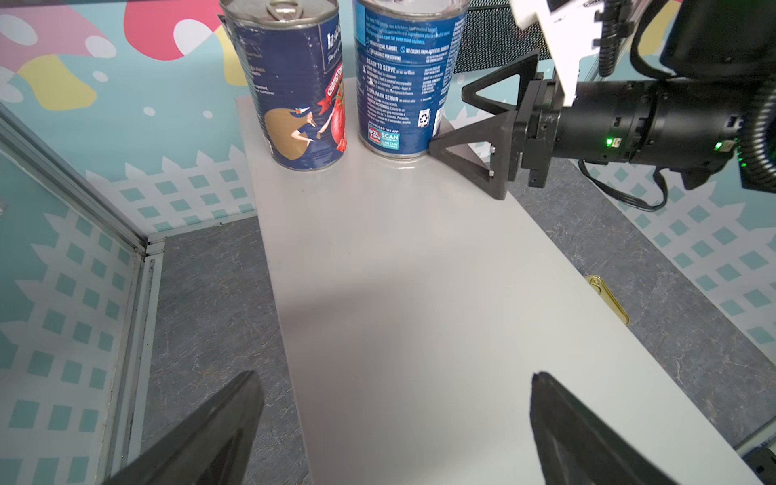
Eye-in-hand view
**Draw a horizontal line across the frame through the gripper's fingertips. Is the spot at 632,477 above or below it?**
The spot at 632,477 appears below the gripper's fingertips in the frame.

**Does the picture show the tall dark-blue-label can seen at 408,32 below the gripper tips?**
No.

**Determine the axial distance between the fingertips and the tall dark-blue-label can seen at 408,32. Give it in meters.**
0.156 meters or so.

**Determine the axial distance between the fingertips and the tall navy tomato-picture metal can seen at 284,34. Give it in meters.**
0.135 meters or so.

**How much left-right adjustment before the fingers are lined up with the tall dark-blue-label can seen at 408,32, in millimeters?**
About 12 millimeters to the right, I think.

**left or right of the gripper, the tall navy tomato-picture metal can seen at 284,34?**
For the tall navy tomato-picture metal can seen at 284,34, it's left.

